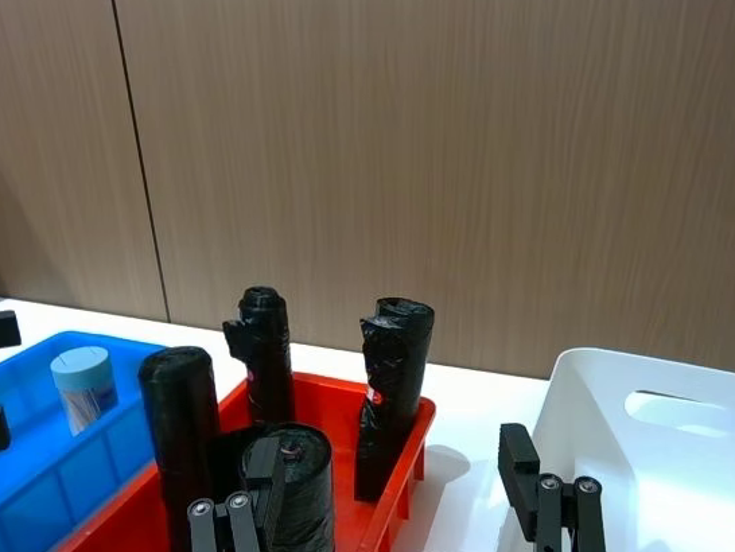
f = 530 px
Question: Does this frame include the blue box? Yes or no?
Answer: yes

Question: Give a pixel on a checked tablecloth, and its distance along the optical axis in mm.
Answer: The camera can't see the checked tablecloth from here.

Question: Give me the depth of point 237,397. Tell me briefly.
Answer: Close to 468 mm.

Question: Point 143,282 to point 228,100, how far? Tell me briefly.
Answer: roughly 302 mm

